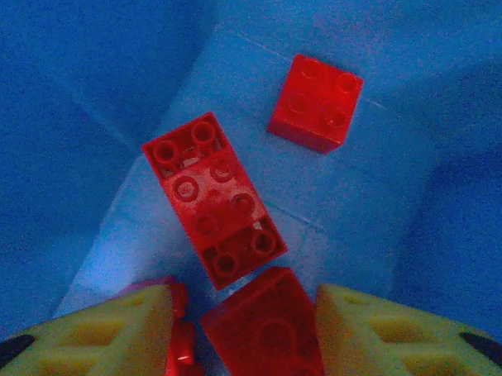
If something is placed just left of the square brick @ x=316, y=102 in the picture, is it on the side of the square brick @ x=316, y=102 that faces the long brick @ x=214, y=198? yes
Is pulling the square brick @ x=316, y=102 to the left in the photo a way to move it away from the long brick @ x=214, y=198? no
